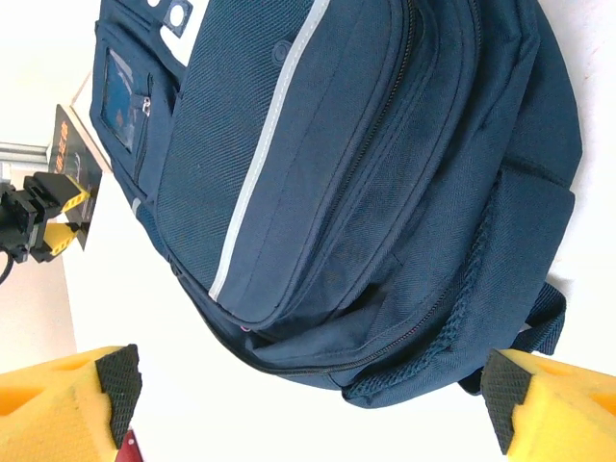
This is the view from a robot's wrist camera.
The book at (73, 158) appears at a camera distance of 0.596 metres.
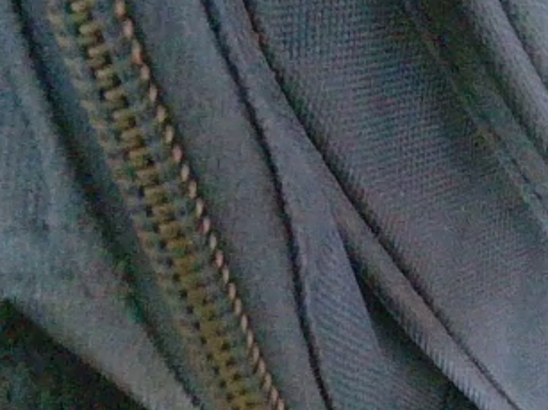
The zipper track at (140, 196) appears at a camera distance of 0.063 metres.
